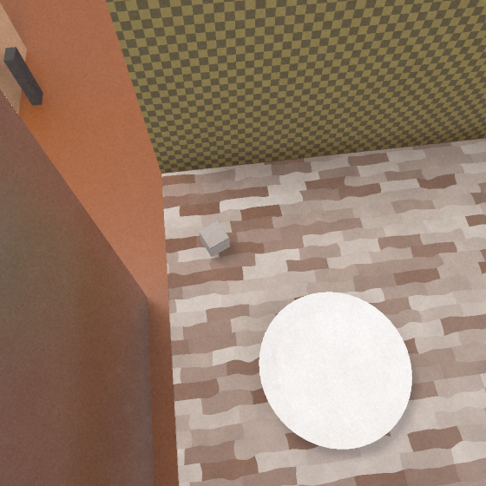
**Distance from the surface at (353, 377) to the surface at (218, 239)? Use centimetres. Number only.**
36.0

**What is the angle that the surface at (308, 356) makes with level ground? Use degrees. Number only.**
0

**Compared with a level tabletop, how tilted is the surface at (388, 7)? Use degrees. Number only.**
90

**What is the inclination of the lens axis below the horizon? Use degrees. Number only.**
65

